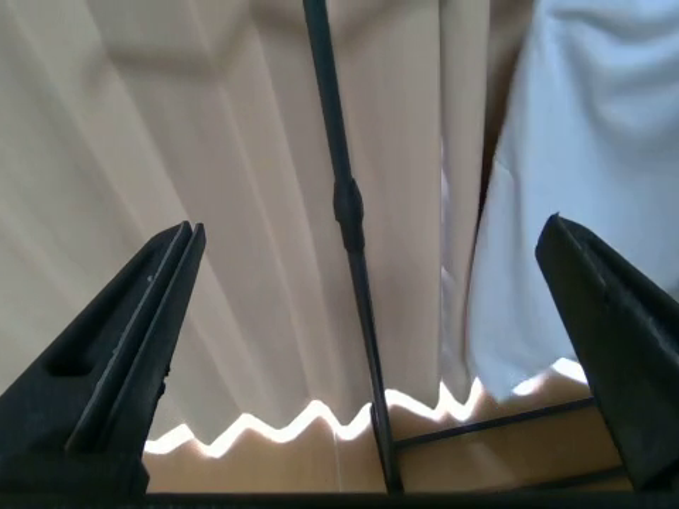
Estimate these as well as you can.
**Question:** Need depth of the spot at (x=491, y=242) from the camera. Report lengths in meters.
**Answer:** 0.808 m.

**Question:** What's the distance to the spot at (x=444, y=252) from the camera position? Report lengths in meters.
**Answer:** 0.857 m.

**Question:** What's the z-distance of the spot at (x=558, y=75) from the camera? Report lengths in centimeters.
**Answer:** 57.6 cm.

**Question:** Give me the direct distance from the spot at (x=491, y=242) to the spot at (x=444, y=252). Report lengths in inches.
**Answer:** 3.4 in.

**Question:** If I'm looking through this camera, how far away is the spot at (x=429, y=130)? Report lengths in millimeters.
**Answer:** 684 mm.

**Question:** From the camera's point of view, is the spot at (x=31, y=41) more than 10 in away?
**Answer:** Yes.

